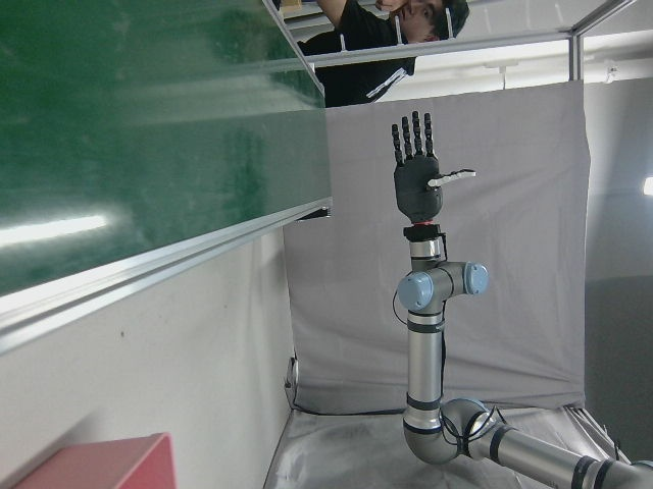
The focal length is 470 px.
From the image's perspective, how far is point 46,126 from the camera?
0.569 feet

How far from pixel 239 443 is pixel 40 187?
91.7cm

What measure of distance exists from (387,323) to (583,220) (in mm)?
674

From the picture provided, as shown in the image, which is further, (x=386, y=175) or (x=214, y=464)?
(x=386, y=175)

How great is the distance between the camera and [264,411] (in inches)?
46.48

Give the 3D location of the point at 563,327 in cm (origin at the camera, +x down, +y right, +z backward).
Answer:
(26.2, 73.7, -147.0)

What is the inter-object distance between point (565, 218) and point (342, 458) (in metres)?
0.960

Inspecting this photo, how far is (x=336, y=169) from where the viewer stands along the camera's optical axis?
4.831 ft

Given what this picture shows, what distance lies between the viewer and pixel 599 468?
0.919 meters

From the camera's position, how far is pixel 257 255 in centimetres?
120.6

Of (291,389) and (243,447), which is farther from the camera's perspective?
(291,389)

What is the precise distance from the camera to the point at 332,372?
1.569 m

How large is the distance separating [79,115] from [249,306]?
0.938 m

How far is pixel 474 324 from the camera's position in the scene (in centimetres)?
149.2

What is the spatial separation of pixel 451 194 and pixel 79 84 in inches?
52.88

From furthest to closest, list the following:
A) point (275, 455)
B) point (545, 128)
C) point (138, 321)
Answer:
point (545, 128)
point (275, 455)
point (138, 321)

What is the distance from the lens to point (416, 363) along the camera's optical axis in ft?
3.439

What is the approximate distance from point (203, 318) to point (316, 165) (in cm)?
37.2

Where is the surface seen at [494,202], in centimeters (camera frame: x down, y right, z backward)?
(-12.7, 50.7, -143.5)

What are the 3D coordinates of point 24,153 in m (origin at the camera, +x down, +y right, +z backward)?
(-0.031, -0.105, -0.162)

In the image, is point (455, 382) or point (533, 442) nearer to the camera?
point (533, 442)

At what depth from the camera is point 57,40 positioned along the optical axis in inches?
7.22

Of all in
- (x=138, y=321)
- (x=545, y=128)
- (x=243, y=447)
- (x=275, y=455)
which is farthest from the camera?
(x=545, y=128)
